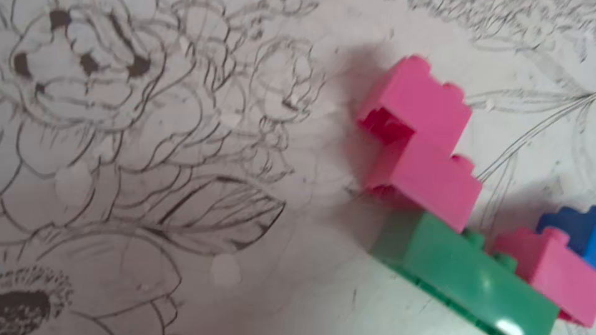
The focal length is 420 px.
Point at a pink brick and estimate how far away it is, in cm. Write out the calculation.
Position in the image: (558, 274)
Edges: (537, 290), (572, 251)
Size in the image = sqrt((572 - 537)**2 + (290 - 251)**2) = 52 px
Physical size ~ 2.0 cm
Depth = focal length * physical size / size in the image = 420 * 2.0 / 52 = 16.2 cm
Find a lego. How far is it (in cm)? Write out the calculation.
Position in the image: (437, 258)
Edges: (450, 308), (486, 254)
Size in the image = sqrt((486 - 450)**2 + (308 - 254)**2) = 65 px
Physical size ~ 2.2 cm
Depth = focal length * physical size / size in the image = 420 * 2.2 / 65 = 14.2 cm
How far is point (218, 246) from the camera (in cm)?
15.0
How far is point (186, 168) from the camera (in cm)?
15.0
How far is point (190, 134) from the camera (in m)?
0.15
